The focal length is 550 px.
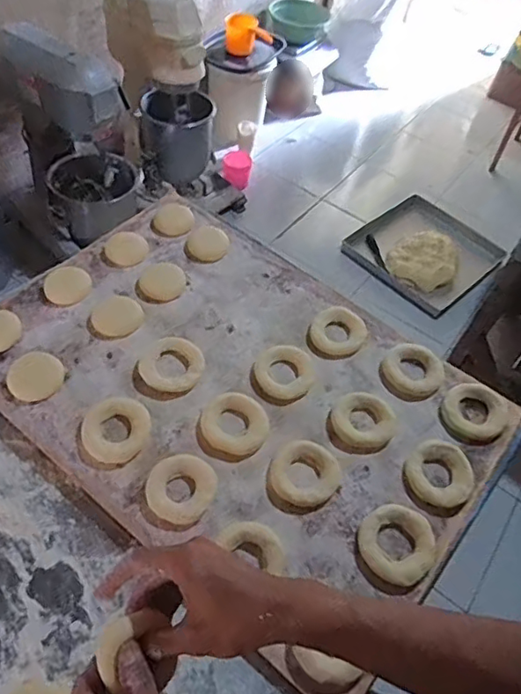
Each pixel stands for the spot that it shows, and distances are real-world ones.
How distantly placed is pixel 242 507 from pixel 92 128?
1374 mm

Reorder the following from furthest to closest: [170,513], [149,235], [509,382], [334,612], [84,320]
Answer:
[509,382], [149,235], [84,320], [170,513], [334,612]

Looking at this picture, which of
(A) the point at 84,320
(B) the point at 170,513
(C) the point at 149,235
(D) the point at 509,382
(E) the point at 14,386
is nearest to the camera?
(B) the point at 170,513

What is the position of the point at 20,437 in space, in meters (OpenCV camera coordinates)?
(-0.275, 0.104, 0.618)

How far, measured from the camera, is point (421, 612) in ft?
1.31

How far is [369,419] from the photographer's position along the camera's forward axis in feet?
2.18

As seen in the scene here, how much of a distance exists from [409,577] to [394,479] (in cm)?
10.4

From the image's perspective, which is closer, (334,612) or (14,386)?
(334,612)

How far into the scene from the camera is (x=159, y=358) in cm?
67.7

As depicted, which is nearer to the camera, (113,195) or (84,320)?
(84,320)

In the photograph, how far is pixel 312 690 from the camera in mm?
499

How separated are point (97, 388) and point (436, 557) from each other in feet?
1.37

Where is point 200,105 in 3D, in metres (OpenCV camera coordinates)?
(-0.217, -0.862, 1.952)

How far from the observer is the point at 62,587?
20.98 inches

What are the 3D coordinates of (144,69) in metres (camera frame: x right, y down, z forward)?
(-0.403, -0.963, 1.889)

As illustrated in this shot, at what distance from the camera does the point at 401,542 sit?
1.931 feet

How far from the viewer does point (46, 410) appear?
2.040 feet

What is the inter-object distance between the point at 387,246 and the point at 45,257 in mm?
1295

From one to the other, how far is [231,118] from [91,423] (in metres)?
2.33

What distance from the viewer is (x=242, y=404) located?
0.65 meters

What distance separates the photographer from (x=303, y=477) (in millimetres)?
604

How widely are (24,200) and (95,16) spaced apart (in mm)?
709

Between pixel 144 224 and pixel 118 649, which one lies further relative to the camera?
pixel 144 224
